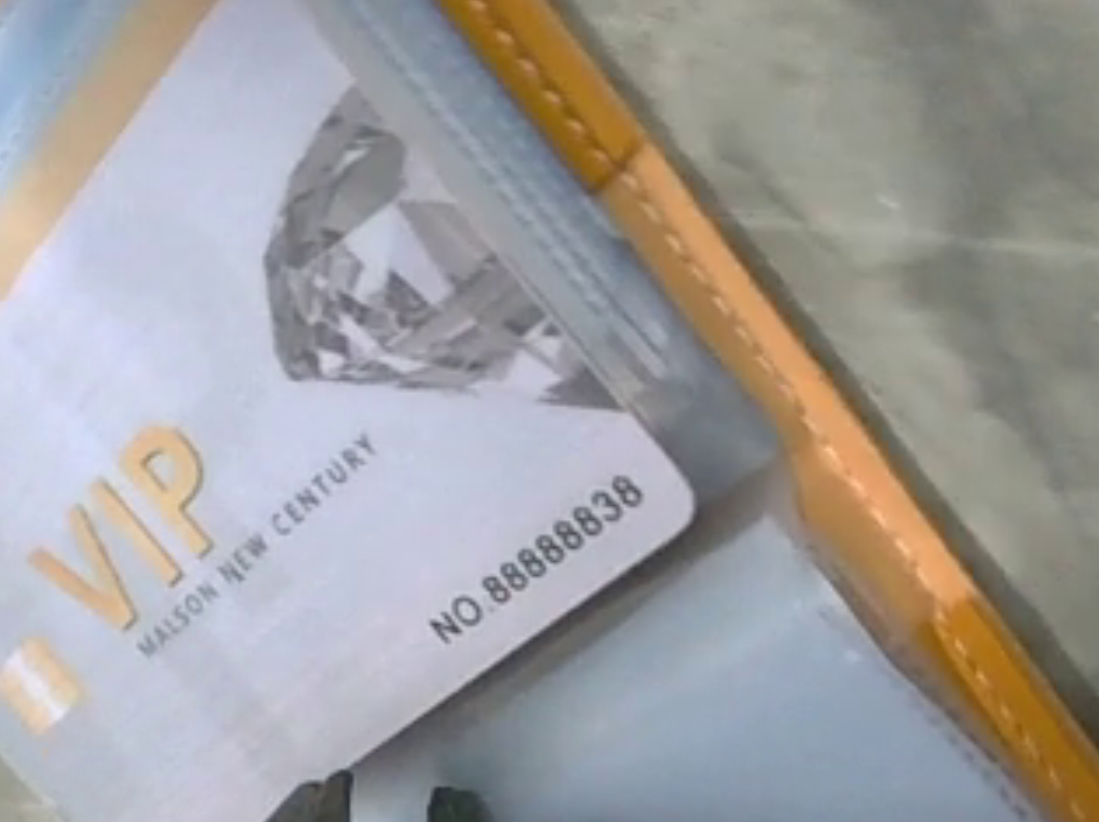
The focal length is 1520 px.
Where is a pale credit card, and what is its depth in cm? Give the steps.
Position in the image: (232, 470)
Edge pixels: (0, 197), (422, 711)
Apparent size = sqrt((422 - 0)^2 + (711 - 197)^2) = 665 px
True size: about 6.1 cm
Depth = focal length * true size / apparent size = 1520 * 6.1 / 665 = 13.9 cm
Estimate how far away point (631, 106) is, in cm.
11.9
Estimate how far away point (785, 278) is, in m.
0.119
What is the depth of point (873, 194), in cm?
11.3
